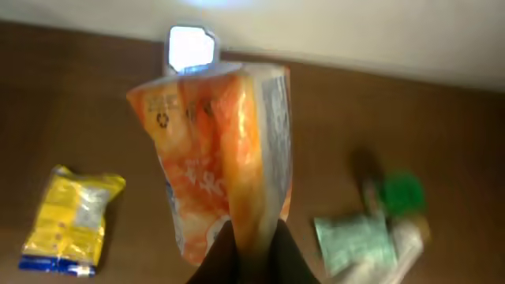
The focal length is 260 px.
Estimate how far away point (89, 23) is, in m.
0.57
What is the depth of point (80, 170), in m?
0.48
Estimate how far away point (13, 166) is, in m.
0.48
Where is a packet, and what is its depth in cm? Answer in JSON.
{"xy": [61, 248], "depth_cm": 42.5}
